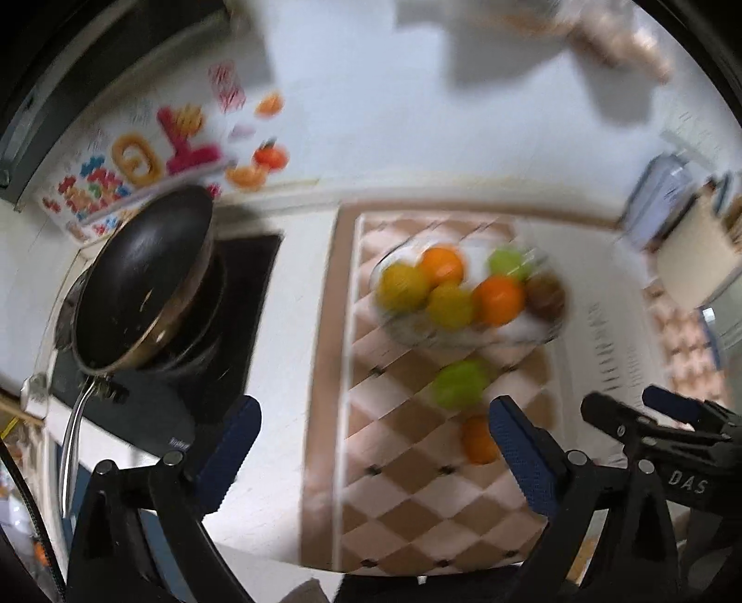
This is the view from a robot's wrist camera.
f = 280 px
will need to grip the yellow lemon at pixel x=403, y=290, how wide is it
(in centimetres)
roughly 6 centimetres
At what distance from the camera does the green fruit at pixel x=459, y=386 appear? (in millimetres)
It's 277 millimetres away.
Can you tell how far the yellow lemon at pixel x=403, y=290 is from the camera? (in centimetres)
Roughly 31 centimetres from the viewpoint.
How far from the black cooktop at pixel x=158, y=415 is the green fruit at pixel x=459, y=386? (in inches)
Roughly 17 inches in a straight line.
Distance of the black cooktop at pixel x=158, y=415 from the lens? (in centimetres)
Somewhere near 32 centimetres.
